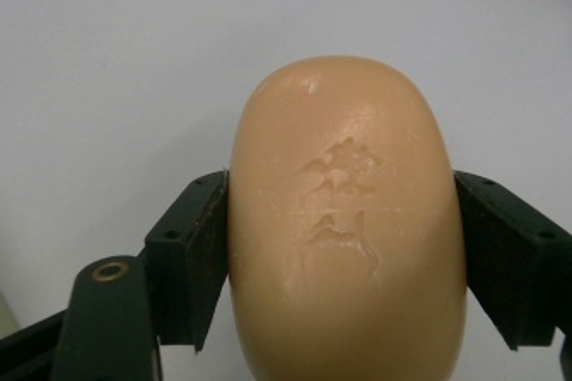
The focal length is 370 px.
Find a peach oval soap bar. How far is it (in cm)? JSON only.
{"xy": [347, 246], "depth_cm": 7.4}
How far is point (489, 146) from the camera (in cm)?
17.6
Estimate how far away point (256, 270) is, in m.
0.077
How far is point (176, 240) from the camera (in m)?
0.066
